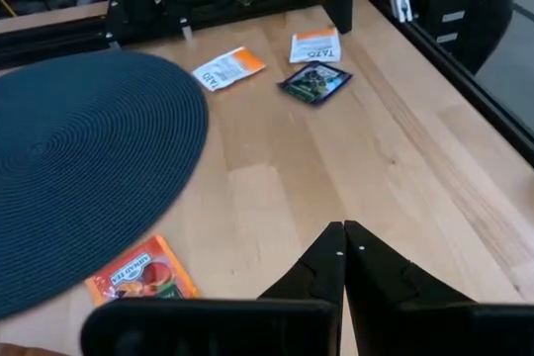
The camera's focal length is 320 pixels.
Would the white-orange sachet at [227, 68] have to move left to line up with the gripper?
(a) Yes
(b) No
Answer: (b) No
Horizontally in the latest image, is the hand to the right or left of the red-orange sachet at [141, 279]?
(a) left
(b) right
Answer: (b) right
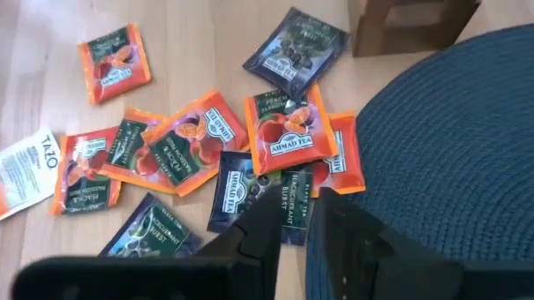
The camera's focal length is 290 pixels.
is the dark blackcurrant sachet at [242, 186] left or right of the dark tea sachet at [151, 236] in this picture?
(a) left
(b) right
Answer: (b) right
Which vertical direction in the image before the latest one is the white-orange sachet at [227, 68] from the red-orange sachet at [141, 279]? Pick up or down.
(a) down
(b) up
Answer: (b) up
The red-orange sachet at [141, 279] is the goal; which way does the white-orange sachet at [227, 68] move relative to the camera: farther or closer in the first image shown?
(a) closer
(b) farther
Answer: (a) closer
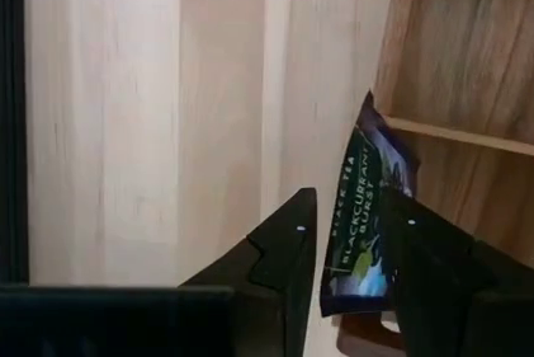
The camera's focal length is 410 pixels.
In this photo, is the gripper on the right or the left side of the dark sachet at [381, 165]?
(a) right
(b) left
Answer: (b) left
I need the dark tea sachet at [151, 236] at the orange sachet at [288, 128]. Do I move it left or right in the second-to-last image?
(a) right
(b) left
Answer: (a) right
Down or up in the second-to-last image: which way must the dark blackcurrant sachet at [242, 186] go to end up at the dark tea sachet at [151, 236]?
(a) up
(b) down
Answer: (b) down
